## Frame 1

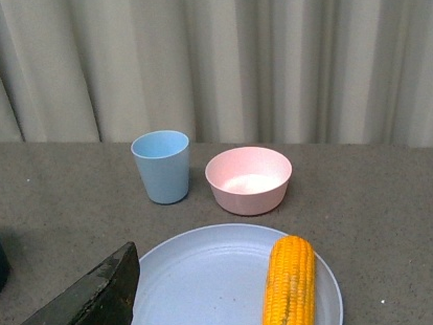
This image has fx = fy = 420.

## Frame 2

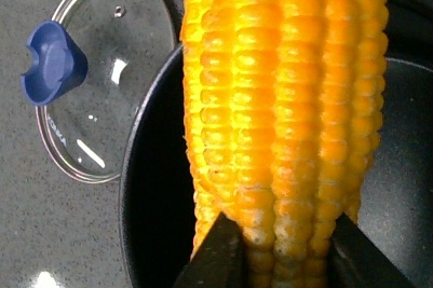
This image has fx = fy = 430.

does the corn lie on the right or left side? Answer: right
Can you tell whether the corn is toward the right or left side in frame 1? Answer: right
